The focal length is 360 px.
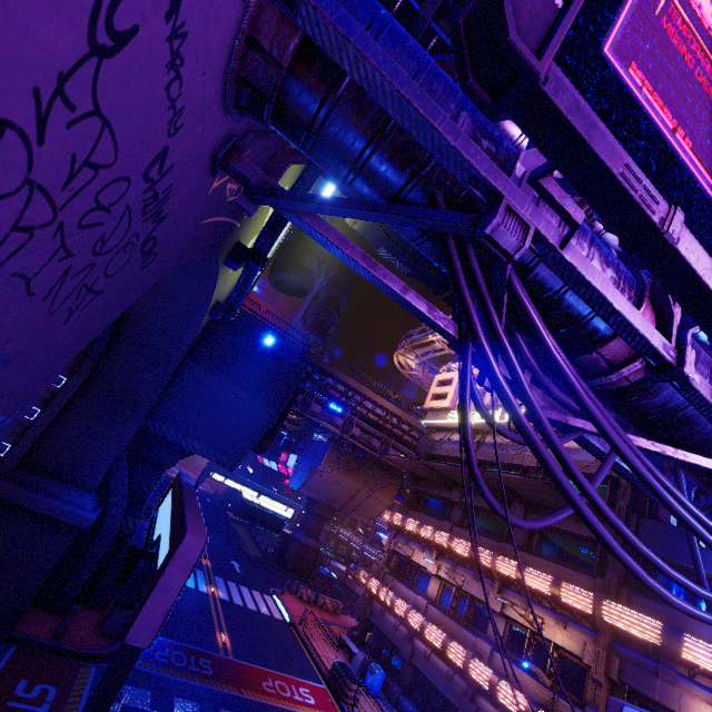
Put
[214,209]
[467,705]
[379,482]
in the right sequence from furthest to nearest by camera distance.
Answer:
[379,482]
[467,705]
[214,209]

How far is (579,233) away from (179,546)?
17.2ft

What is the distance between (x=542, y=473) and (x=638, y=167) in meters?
20.6

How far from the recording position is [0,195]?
161cm

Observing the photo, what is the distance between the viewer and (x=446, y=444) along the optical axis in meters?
28.2

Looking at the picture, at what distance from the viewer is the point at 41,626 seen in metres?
12.8

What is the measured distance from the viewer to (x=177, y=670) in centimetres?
1445

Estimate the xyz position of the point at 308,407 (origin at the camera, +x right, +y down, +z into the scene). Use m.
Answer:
(-4.74, 5.18, 35.66)

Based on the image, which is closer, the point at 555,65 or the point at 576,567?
the point at 555,65

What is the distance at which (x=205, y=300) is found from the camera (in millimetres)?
11766

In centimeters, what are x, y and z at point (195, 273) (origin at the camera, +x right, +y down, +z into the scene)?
(-460, -237, 1018)

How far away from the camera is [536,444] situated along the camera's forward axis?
337 cm

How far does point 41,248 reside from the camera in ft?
6.89

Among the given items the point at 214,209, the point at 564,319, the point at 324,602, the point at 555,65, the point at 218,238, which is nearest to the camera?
the point at 555,65

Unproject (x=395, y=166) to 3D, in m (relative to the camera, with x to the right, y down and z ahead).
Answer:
(0.36, -1.73, 3.25)

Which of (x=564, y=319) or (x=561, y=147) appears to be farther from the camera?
(x=564, y=319)

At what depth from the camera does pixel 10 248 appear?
6.13 ft

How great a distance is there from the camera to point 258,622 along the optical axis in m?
22.5

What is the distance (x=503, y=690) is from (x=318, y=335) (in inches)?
2316

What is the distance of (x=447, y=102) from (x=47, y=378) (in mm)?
4435

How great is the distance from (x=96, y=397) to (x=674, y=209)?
17670 millimetres

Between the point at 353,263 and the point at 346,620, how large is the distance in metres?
35.9

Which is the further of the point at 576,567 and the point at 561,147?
the point at 576,567
